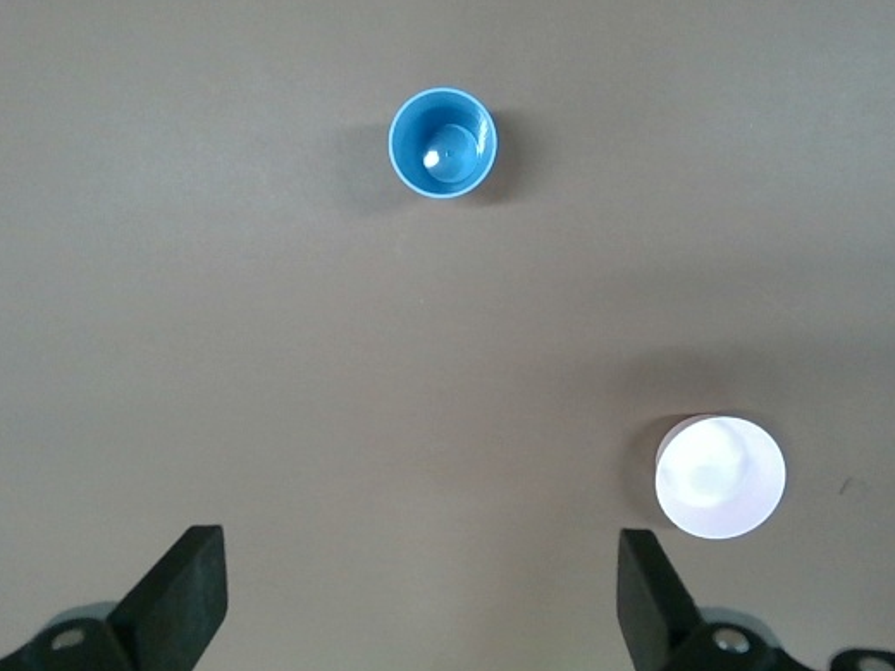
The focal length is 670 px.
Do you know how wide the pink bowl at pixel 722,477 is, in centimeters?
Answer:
approximately 12.1 centimeters
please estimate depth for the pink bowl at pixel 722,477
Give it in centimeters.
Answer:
approximately 64.4 centimeters
